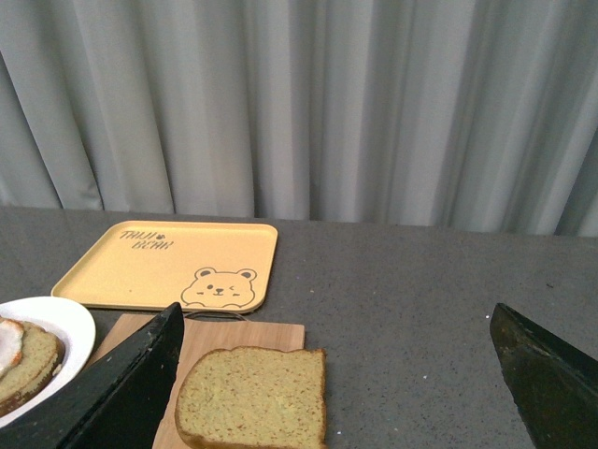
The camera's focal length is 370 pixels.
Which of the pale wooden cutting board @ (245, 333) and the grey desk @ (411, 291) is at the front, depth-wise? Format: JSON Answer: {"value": "pale wooden cutting board"}
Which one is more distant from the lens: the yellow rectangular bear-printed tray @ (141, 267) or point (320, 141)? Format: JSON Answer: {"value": "point (320, 141)"}
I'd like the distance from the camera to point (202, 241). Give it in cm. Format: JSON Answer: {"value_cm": 66.4}
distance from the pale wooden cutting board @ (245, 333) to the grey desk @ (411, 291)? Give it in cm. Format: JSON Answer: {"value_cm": 25.1}
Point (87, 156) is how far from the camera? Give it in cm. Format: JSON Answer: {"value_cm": 72.3}
